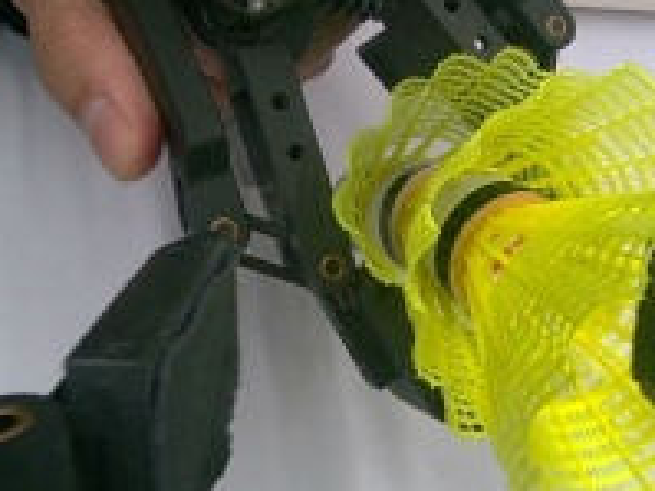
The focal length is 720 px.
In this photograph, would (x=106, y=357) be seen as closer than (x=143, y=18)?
Yes

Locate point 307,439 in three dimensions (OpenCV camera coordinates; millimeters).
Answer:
(-5, 57, 211)

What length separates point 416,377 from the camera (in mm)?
147

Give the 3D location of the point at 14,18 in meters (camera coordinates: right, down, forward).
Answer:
(-0.097, -0.071, 0.227)

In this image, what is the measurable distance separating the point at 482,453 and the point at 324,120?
125mm

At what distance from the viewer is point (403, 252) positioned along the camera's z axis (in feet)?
0.456

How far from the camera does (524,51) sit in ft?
0.523

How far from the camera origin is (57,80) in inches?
5.33

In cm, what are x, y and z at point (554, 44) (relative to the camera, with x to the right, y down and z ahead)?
(5.1, -4.5, 15.6)

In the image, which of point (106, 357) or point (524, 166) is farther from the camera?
point (524, 166)

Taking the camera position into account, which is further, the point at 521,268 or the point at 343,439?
the point at 343,439

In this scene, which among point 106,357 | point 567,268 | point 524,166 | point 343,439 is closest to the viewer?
point 106,357

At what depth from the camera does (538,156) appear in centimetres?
14.5

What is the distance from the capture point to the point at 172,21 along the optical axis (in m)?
0.129

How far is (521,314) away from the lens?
0.413ft

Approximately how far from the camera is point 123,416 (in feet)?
0.222

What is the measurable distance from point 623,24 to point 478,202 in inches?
8.52

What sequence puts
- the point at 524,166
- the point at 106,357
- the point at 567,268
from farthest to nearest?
the point at 524,166, the point at 567,268, the point at 106,357

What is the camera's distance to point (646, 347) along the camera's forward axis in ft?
0.305

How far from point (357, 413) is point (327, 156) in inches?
3.53

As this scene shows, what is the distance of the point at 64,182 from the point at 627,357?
17.6cm

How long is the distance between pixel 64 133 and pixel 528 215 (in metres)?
0.161

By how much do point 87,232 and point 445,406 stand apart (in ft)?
0.420
